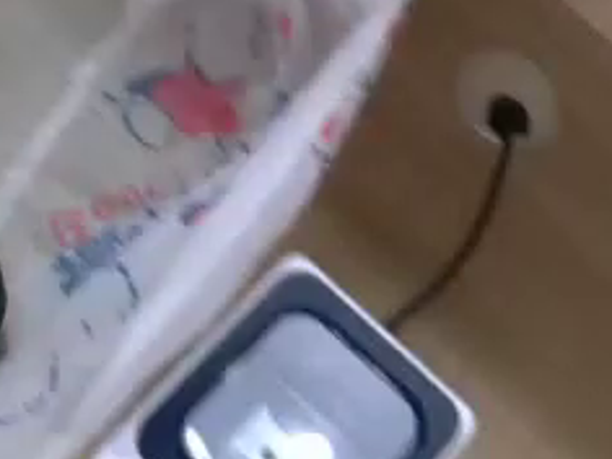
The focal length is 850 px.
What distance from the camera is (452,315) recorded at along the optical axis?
14.43 inches

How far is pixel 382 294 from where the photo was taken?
0.36 m

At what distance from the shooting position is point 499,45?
419mm

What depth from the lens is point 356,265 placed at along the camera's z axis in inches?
14.28

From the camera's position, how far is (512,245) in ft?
1.27

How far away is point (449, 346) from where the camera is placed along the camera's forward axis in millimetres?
360

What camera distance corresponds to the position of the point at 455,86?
41.0 centimetres

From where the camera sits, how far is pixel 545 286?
15.10 inches

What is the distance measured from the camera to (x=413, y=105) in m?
0.40
